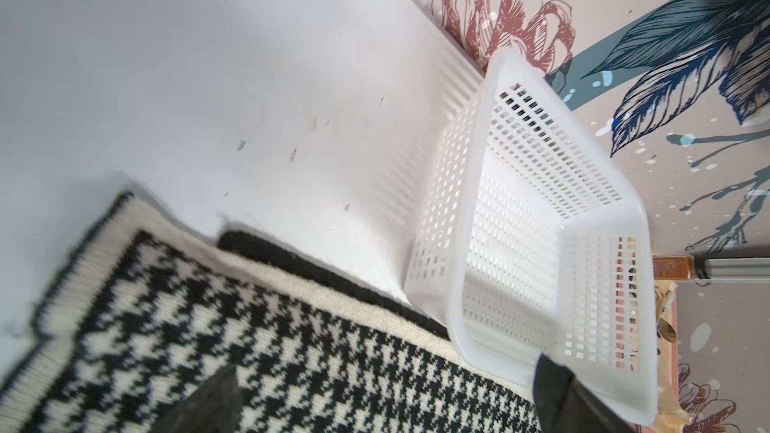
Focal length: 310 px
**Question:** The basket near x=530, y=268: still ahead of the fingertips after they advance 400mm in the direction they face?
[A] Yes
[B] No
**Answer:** B

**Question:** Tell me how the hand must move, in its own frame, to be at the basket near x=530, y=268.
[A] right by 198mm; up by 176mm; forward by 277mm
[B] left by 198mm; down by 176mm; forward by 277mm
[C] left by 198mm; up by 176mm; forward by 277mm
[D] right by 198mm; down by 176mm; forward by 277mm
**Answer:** D

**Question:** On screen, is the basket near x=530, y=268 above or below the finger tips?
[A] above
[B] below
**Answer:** A

